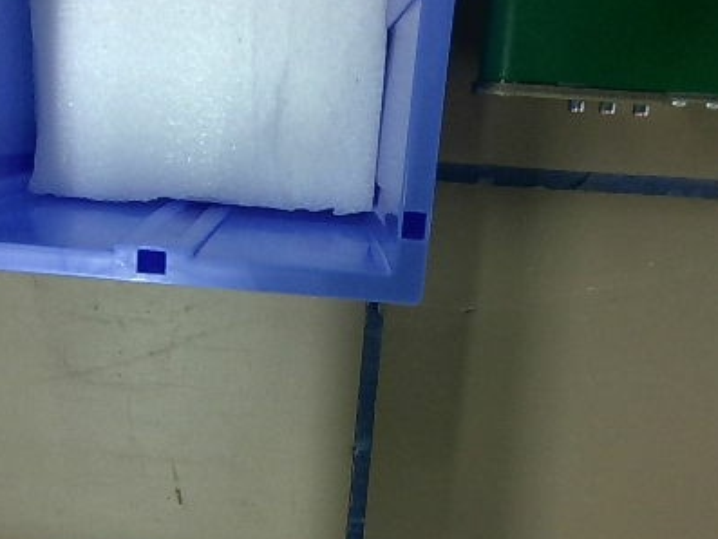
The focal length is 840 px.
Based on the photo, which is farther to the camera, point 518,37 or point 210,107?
point 210,107

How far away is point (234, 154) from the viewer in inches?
15.94

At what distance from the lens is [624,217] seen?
0.45 meters

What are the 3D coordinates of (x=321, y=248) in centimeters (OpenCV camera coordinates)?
(-1.6, -0.9, 34.8)

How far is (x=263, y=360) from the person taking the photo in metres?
0.45

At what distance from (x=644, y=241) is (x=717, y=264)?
42 mm

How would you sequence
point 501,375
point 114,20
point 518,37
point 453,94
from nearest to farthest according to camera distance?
point 518,37, point 114,20, point 453,94, point 501,375

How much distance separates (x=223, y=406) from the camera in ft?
1.50

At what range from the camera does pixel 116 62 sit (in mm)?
393

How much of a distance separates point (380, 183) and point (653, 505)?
0.833ft

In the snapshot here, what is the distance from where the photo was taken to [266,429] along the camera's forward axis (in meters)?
0.46

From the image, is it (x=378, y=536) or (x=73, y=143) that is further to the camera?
(x=378, y=536)

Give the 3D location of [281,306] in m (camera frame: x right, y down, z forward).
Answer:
(-0.042, 0.020, 0.448)

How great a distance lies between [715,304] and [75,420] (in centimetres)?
35.5

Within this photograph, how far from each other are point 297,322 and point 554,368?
0.14 m

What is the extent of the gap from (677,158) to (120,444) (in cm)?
33.6

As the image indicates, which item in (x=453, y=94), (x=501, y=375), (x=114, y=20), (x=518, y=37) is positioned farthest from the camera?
(x=501, y=375)

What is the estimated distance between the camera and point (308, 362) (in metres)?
0.46

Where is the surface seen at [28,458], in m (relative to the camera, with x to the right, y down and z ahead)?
(-0.186, 0.106, 0.458)

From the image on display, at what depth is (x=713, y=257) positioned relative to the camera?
0.46 meters

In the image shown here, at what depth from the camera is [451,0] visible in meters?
0.31

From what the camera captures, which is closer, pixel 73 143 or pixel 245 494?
pixel 73 143

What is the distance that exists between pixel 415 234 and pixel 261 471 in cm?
21.6
